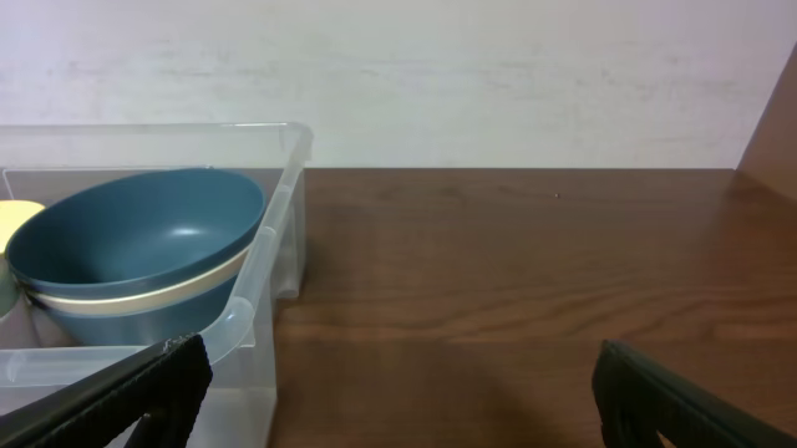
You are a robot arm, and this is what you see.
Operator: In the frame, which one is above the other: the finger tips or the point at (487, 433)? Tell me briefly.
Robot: In the frame, the finger tips are above the point at (487, 433).
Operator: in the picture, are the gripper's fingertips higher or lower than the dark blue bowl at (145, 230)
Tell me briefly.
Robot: In the picture, the gripper's fingertips appear lower than the dark blue bowl at (145, 230).
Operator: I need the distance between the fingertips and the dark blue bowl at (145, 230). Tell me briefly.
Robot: I estimate 13.5 in.
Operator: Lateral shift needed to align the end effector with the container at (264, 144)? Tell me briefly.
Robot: 4.8 in left, more or less.
